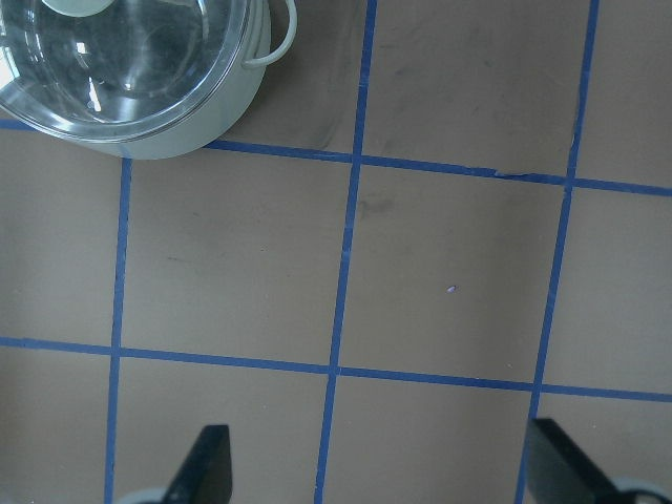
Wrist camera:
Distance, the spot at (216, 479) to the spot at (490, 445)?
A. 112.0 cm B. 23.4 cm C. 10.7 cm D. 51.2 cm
D
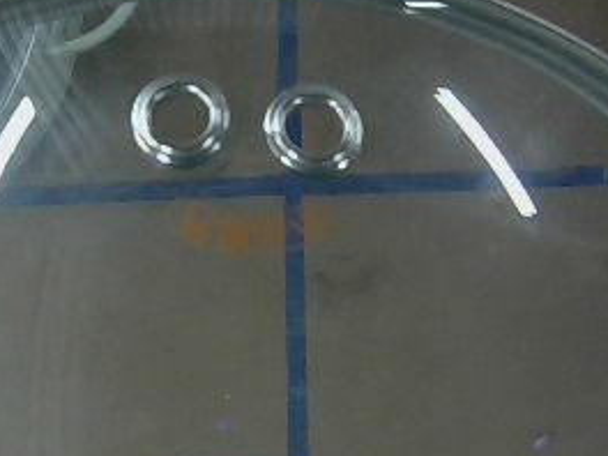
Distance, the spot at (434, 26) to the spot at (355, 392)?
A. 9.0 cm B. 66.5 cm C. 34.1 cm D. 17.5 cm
C
